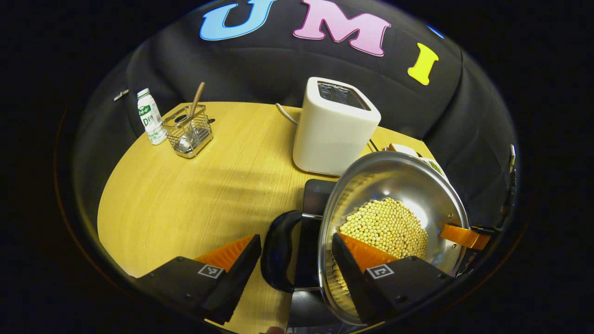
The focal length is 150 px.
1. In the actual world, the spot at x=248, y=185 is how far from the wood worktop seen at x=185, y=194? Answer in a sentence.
The distance separating the spot at x=248, y=185 and the wood worktop seen at x=185, y=194 is roughly 13.1 cm.
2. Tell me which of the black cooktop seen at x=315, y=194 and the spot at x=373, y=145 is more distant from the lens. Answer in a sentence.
Seen from the camera, of the black cooktop seen at x=315, y=194 and the spot at x=373, y=145 the further one is the spot at x=373, y=145.
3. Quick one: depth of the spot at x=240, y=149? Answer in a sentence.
Relative to the camera, the spot at x=240, y=149 sits at a depth of 32.5 cm.
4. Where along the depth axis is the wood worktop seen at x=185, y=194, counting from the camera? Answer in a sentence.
The wood worktop seen at x=185, y=194 sits 22.3 cm from the camera.
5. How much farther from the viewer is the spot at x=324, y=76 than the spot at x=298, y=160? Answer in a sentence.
Compared with the spot at x=298, y=160, the spot at x=324, y=76 is farther from the lens by 16.2 cm.
